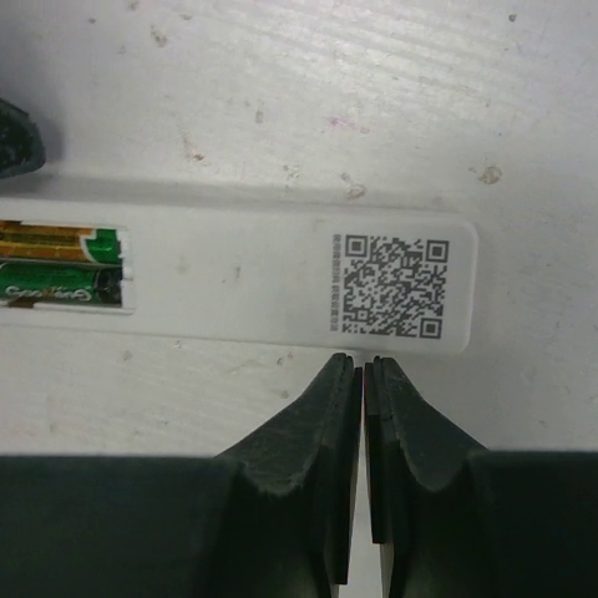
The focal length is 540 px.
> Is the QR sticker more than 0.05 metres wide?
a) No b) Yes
a
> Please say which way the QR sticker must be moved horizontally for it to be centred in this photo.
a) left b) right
a
